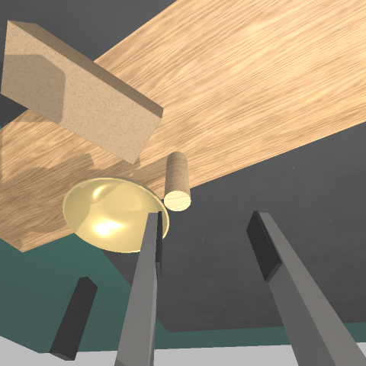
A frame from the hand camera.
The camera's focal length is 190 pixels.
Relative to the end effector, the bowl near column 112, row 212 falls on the left.
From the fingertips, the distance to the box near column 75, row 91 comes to 0.17 m.
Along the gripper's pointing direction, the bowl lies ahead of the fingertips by 0.15 m.
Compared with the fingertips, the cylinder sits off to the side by 0.01 m left.
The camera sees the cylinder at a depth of 0.21 m.
